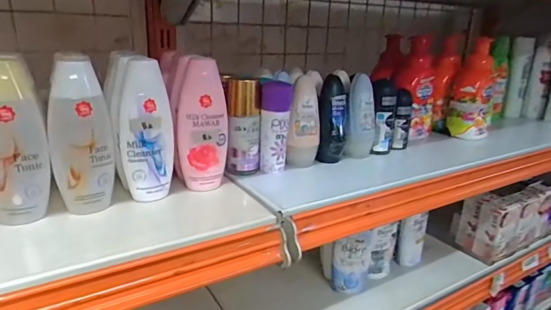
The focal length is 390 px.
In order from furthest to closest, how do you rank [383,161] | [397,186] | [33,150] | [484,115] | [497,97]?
1. [497,97]
2. [484,115]
3. [383,161]
4. [397,186]
5. [33,150]

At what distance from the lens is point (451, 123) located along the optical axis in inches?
26.27

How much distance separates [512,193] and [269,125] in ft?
1.740

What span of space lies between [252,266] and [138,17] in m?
0.431

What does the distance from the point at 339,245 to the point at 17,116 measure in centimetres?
41.1

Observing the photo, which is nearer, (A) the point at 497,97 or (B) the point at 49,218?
(B) the point at 49,218

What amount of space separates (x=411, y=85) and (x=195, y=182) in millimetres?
398

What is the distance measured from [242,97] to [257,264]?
0.186 meters

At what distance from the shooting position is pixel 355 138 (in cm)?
51.9

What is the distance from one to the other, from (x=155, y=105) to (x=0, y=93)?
11.8 cm

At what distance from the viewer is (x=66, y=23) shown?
552 millimetres

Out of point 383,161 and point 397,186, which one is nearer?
point 397,186

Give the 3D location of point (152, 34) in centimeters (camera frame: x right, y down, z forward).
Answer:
(-18.7, -18.2, 59.4)

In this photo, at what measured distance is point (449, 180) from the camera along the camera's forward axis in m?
0.507

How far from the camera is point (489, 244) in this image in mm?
672

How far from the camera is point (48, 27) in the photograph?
54.3cm

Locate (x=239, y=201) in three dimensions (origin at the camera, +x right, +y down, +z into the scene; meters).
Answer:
(-0.043, 0.055, 0.465)

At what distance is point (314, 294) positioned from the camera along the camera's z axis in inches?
25.00

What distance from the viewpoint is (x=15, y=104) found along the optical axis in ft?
1.017

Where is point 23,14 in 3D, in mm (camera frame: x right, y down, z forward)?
(-337, -188, 523)

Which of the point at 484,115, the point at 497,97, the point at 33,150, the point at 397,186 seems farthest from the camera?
the point at 497,97

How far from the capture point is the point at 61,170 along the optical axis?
0.340 meters

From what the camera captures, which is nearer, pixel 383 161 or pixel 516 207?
pixel 383 161
